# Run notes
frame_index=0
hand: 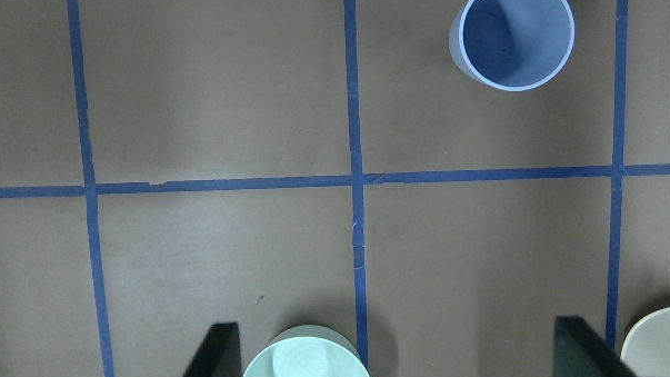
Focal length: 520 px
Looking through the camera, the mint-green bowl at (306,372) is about 493 mm away.
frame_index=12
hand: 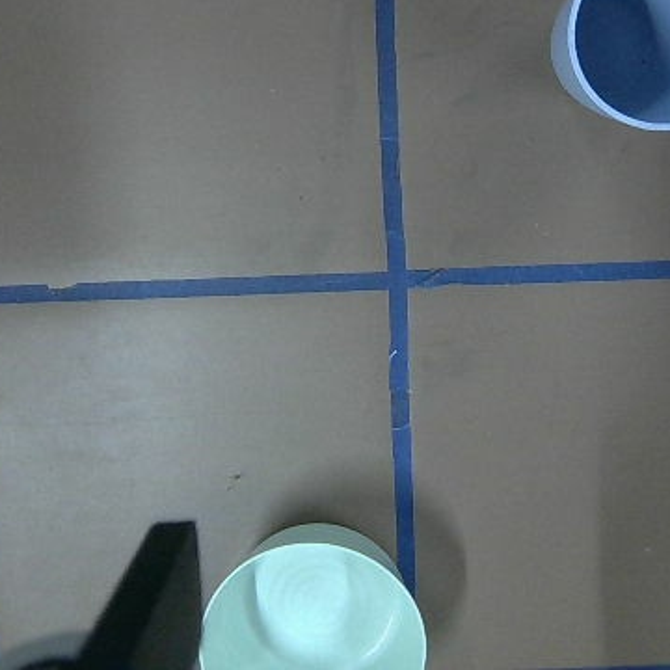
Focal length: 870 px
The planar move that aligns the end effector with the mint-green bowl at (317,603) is 56 mm to the left and 195 mm down.
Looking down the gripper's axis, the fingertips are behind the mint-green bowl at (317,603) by 313 mm.
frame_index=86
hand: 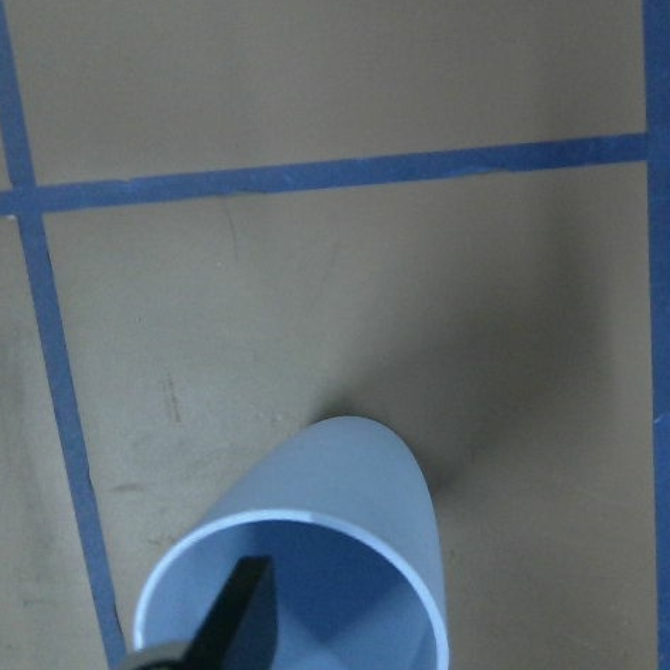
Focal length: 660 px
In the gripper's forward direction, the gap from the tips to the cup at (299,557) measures 76 mm.
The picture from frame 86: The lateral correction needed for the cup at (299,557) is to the left.
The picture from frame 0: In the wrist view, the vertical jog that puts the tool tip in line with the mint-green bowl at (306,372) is 195 mm down.
